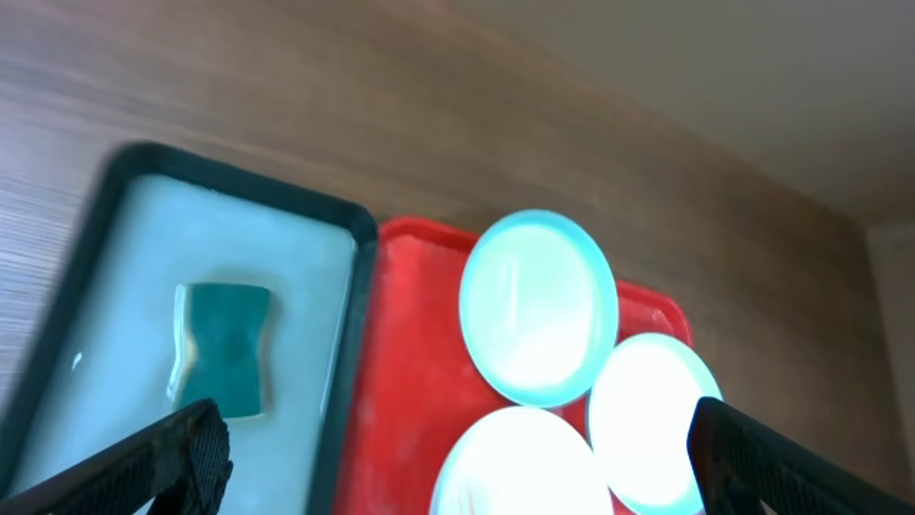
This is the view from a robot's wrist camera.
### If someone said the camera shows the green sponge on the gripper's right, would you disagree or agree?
disagree

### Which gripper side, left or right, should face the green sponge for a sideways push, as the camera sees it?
left

